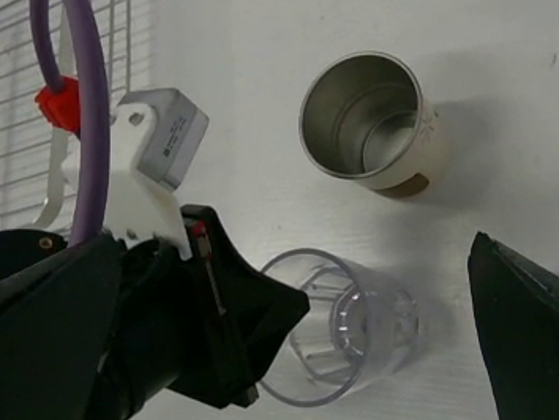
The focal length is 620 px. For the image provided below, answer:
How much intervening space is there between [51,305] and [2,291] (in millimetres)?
10

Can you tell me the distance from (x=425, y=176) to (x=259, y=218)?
141mm

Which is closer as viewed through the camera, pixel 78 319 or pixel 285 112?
pixel 78 319

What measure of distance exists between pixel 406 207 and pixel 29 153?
16.14 inches

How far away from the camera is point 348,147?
0.414 meters

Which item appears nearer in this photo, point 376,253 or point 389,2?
point 376,253

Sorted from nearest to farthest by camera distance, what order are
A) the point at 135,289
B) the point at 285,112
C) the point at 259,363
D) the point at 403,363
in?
the point at 135,289, the point at 259,363, the point at 403,363, the point at 285,112

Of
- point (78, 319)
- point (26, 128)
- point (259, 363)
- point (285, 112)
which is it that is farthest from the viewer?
point (26, 128)

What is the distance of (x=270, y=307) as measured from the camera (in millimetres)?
358

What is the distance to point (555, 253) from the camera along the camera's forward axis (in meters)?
0.364

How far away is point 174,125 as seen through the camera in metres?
0.276

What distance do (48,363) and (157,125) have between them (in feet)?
0.540

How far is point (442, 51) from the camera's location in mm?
427

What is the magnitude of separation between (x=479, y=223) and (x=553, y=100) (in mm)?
91

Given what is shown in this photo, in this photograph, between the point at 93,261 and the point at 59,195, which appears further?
the point at 59,195

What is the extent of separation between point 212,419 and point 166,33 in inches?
13.32

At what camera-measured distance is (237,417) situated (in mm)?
455

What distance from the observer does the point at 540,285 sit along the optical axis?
10.8cm

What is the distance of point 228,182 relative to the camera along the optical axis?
0.502 metres

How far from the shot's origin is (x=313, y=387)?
411 mm

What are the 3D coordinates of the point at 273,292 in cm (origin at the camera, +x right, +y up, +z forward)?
(-0.3, -4.7, 35.9)

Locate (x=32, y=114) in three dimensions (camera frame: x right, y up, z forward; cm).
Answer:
(-25.6, 10.0, 65.1)

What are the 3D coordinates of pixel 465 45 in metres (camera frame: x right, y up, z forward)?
(0.129, 0.115, 0.419)
